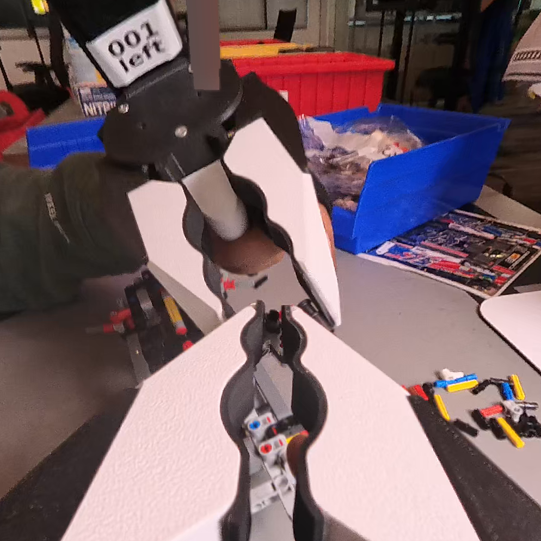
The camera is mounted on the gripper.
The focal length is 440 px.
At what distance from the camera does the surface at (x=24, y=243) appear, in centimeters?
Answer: I'd say 35.9 cm.
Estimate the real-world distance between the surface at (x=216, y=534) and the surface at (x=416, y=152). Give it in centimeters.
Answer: Roughly 47.6 cm in a straight line.
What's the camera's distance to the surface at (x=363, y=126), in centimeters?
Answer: It's roughly 65.3 cm from the lens.
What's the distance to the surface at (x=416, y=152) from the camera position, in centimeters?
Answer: Around 48.2 cm.
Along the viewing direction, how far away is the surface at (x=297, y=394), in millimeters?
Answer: It's about 105 mm away.
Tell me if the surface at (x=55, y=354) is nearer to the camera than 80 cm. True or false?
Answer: true
